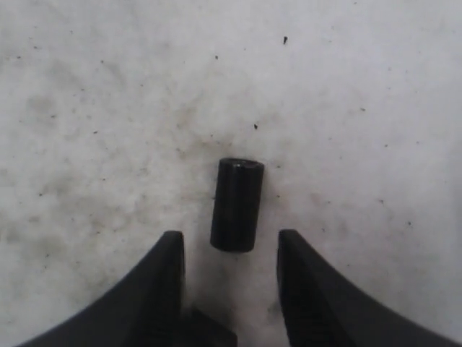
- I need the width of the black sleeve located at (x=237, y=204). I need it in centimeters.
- 1.7 centimeters
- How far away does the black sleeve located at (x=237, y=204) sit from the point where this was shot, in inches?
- 5.2 inches
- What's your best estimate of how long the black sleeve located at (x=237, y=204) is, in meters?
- 0.035 meters
